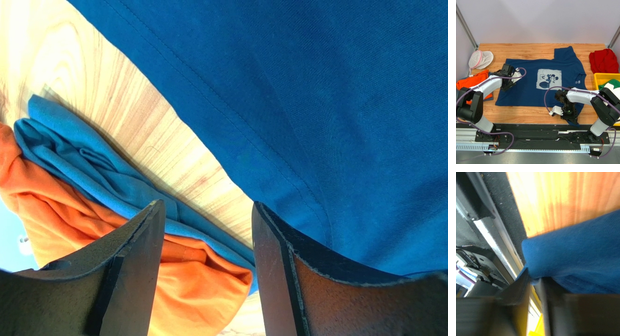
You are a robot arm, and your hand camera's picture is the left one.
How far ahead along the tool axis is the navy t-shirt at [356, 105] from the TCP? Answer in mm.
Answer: 28 millimetres along the approach axis.
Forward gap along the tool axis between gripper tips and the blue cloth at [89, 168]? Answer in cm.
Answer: Approximately 6.5 centimetres.
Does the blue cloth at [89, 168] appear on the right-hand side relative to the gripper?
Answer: No
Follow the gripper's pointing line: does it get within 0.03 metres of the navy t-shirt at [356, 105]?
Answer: No
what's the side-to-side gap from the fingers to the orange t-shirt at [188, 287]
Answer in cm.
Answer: Looks like 1.6 centimetres left.
